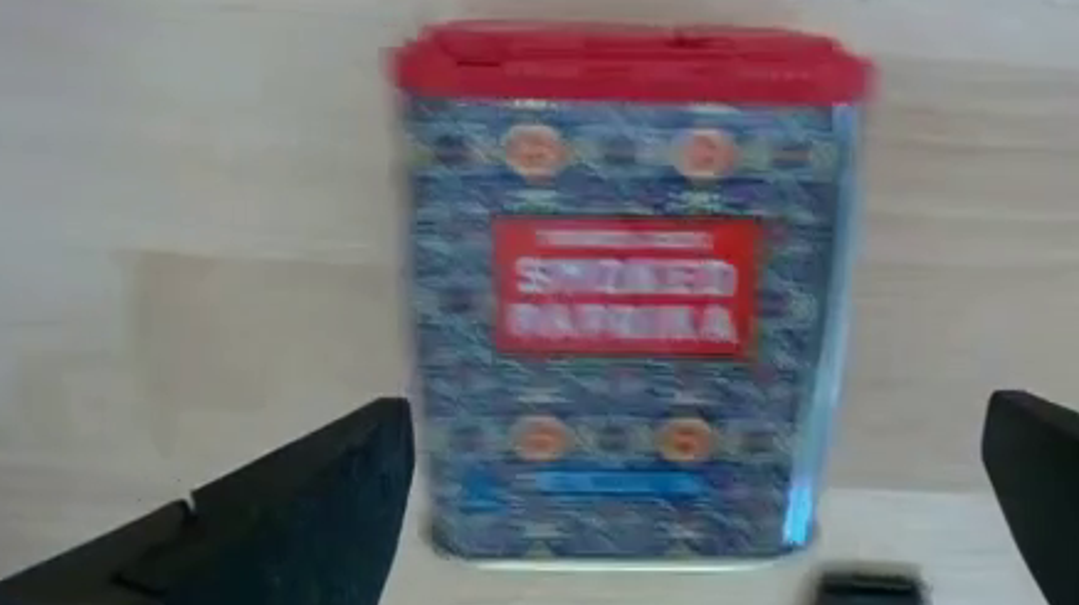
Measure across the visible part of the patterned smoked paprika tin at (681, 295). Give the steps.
Physical span: about 6.2 cm
Edges: (411, 290), (845, 299)
Span in pixels = sqrt((845 - 411)^2 + (299 - 290)^2) = 434 px
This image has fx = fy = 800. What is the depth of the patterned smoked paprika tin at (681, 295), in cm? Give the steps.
Depth = focal length * physical span / span in pixels = 800 * 6.2 / 434 = 11.4 cm
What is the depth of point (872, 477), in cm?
17.7
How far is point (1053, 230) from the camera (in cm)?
15.8
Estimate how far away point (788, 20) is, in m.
0.144
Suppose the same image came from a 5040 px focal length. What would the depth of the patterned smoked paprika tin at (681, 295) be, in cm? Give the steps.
Depth = focal length * physical span / span in pixels = 5040 * 6.2 / 434 = 72.0 cm
